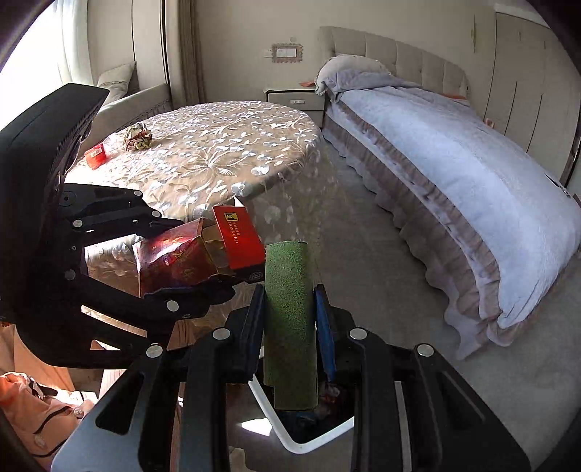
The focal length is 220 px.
Q: I want to know how far the nightstand seen at column 294, row 100 is from the camera.
A: 1.474 metres
Q: What distance is there between the embroidered cloth seen at column 218, row 156 and the green sponge-like strip seen at column 289, row 320?
A: 0.300 metres
Q: From where this photo was taken, how far away is the embroidered cloth seen at column 218, row 156?
A: 0.323 metres
